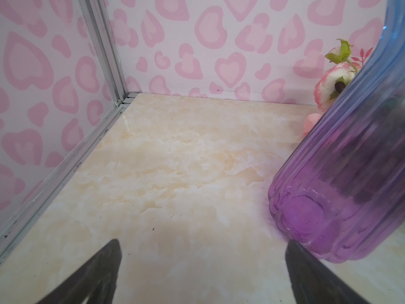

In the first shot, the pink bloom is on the right.
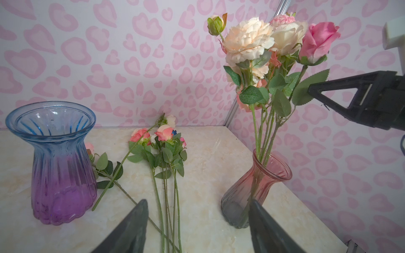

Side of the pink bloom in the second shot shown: right.
